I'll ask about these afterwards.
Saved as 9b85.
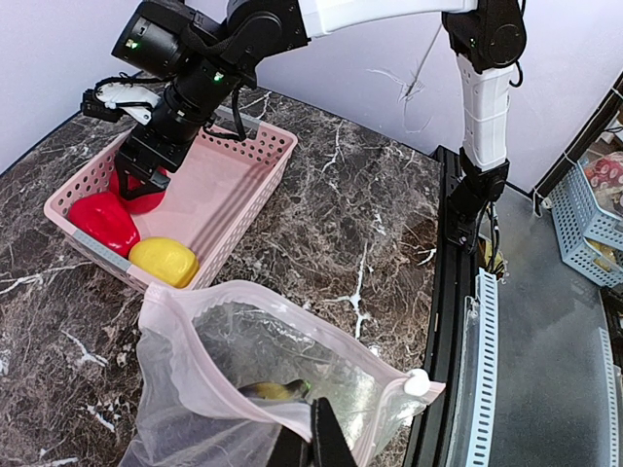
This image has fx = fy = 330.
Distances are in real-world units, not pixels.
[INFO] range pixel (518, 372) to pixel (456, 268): 20.0 centimeters
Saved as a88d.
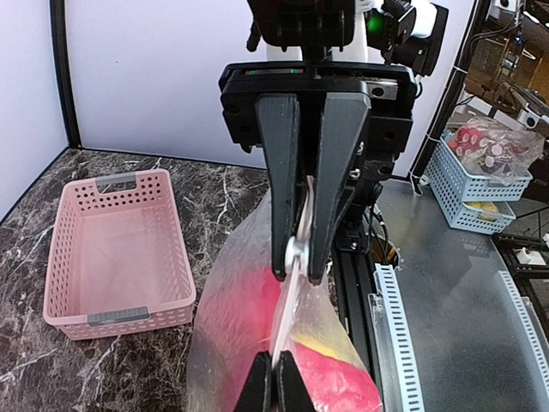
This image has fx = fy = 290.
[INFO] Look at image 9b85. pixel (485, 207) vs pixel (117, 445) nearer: pixel (117, 445)
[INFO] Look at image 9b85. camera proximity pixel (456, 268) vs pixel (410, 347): pixel (410, 347)
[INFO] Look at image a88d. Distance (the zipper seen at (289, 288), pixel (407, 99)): 10.1 centimeters
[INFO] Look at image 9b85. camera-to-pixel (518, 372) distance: 40.0 centimeters
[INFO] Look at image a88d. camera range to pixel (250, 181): 67.7 centimeters
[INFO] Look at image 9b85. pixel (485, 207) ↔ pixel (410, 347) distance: 30.3 centimeters
